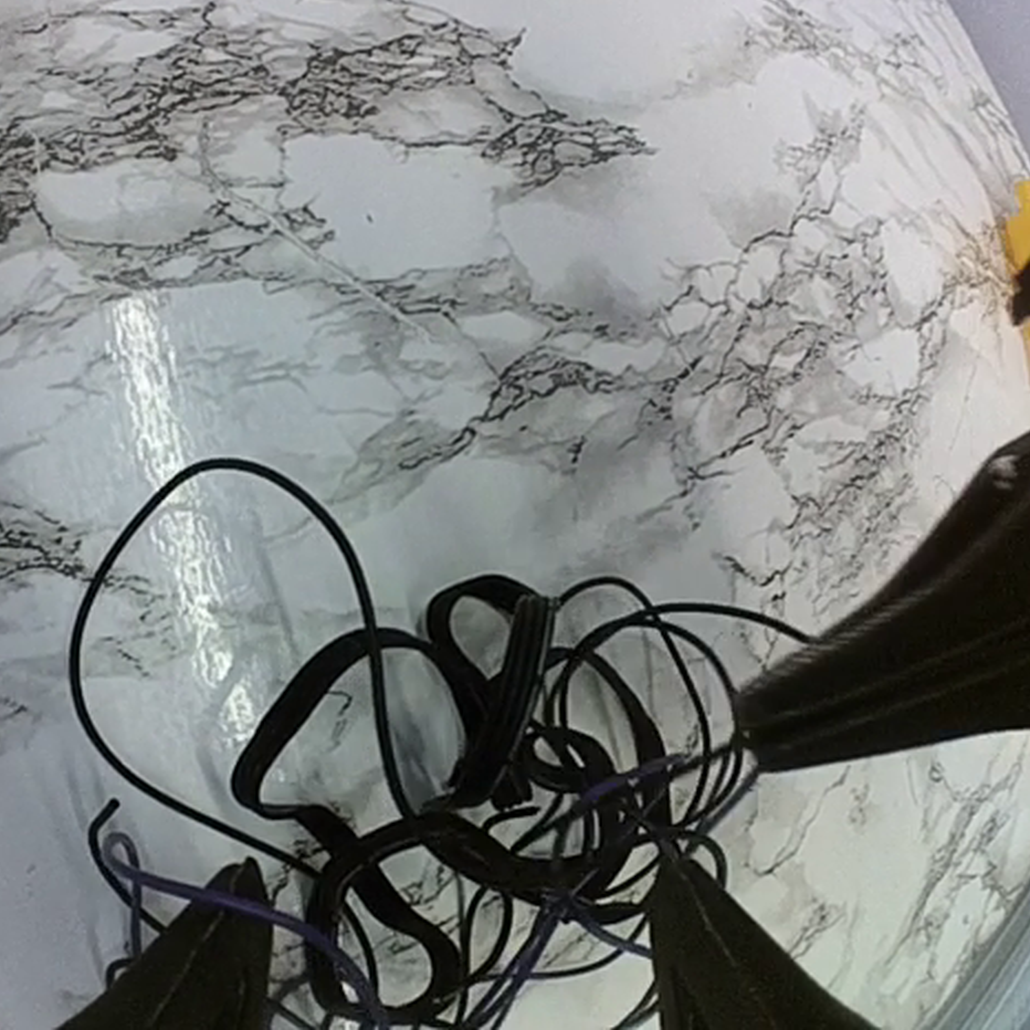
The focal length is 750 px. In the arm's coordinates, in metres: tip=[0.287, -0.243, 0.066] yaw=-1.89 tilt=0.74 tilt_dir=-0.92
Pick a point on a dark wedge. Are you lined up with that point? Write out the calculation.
Dark wedge: pixel (880, 655)
Going straight down, the gripper lands at: (331, 817)
Gap right in the picture ≈ 0.040 m
Gap up in the picture ≈ 0.032 m
Picture right, in the arm's axes = (cos(yaw), sin(yaw)) = (cos(-1.89), sin(-1.89)) = (-0.314, -0.949)
Picture up, in the arm's axes = (-sin(yaw), cos(yaw)) = (0.949, -0.314)
Move = gap right × picture right + gap up × picture up = 0.040 × (-0.314, -0.949) + 0.032 × (0.949, -0.314) = (0.018, -0.048) m
Goal = tip + move = (0.287, -0.243) + (0.018, -0.048) = (0.305, -0.291) m
Distance to move = √(0.018² + (-0.048)²) = 0.051 m
Lined up (within 0.02 m)? 0.051 ≥ 0.02, so no
